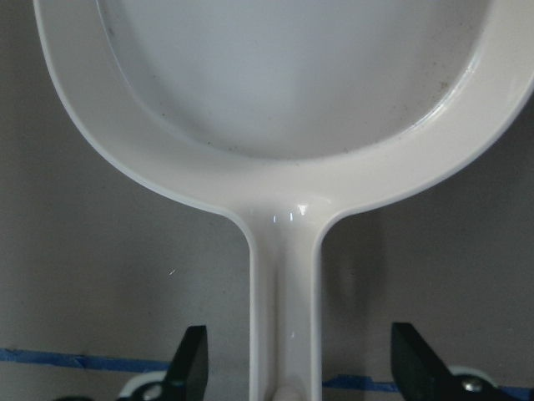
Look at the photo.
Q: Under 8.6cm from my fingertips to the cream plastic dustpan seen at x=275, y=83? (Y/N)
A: N.
